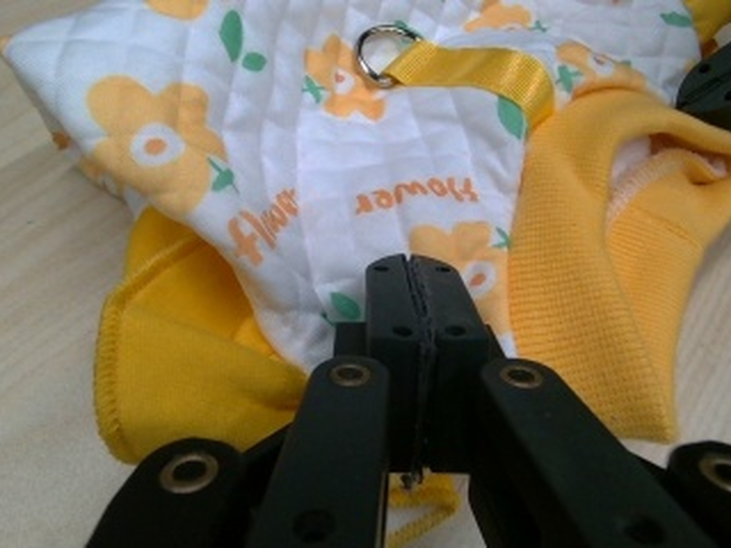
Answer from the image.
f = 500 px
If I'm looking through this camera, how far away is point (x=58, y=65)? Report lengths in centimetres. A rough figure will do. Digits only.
9
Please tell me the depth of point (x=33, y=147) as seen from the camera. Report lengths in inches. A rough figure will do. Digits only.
6
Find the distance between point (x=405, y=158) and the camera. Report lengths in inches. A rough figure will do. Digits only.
4
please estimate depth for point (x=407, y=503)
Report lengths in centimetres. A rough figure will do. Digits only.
9
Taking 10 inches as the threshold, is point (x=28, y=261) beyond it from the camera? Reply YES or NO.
NO
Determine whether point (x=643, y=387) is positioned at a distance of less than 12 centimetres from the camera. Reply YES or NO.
YES
